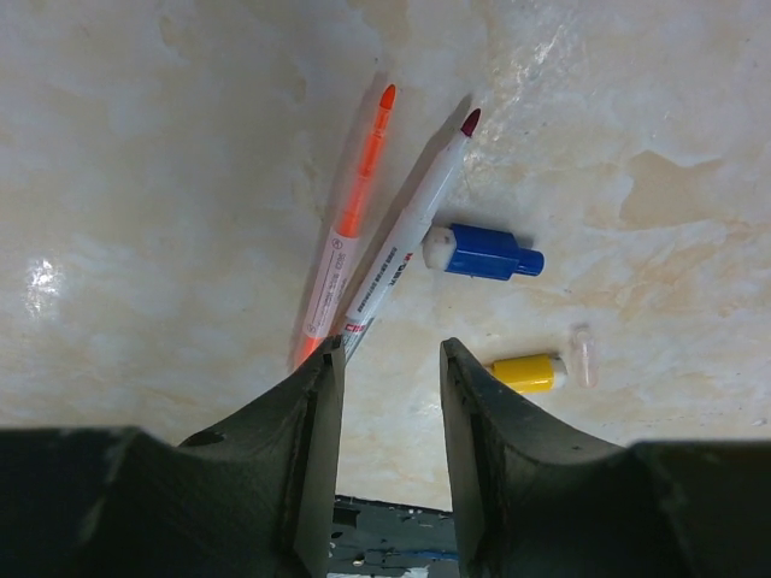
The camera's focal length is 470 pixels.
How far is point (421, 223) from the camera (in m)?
0.145
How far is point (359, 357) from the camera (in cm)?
19.9
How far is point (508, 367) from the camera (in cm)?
20.4
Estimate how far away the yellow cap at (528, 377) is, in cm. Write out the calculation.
Actual size ≈ 1.6 cm
Opposite edges: (526, 356), (531, 392)
Size in the image = √((531 - 526)² + (392 - 356)²) = 36 px
Depth = focal length · actual size / size in the image = 470 · 1.6 / 36 = 20.9 cm
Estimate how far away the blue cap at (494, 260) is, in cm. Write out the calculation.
Actual size ≈ 1.6 cm
Opposite edges: (491, 279), (499, 231)
Size in the image = √((499 - 491)² + (279 - 231)²) = 49 px
Depth = focal length · actual size / size in the image = 470 · 1.6 / 49 = 15.3 cm
